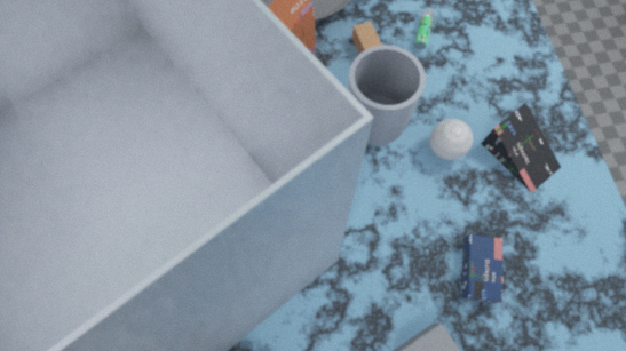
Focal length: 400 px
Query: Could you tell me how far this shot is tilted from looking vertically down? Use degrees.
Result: approx. 21°
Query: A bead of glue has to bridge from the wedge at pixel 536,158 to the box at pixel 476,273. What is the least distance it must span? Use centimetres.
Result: approx. 7.0 cm
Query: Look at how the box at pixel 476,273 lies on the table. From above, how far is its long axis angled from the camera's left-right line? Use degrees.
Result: approx. 82°
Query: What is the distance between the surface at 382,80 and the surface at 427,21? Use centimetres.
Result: approx. 11.2 cm
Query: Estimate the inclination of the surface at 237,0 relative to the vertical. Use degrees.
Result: approx. 0°
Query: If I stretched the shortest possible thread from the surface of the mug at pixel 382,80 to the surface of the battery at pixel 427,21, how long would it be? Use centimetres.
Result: approx. 7.2 cm
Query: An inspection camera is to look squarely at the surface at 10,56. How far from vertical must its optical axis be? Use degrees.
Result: approx. 90°
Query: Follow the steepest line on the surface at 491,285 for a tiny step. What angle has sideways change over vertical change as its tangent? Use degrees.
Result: approx. 90°
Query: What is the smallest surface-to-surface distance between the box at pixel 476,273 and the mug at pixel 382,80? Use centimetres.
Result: approx. 12.5 cm
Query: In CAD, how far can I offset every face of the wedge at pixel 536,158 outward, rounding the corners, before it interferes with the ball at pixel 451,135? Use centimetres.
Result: approx. 1.9 cm
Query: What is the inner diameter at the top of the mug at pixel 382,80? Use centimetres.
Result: approx. 6.2 cm
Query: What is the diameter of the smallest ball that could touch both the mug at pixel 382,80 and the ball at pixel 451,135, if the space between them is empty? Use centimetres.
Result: approx. 2.6 cm
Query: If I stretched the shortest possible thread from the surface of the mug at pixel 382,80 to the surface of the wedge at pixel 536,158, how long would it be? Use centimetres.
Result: approx. 8.2 cm
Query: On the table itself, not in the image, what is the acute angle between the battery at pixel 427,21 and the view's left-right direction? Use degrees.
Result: approx. 74°
